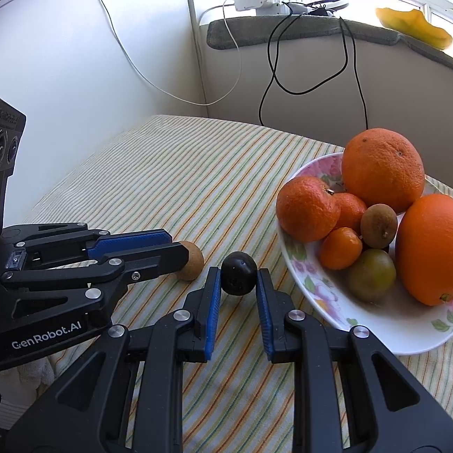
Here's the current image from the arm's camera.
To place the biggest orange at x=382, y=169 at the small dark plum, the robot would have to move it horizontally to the left in the image.
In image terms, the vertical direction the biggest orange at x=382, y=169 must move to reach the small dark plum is down.
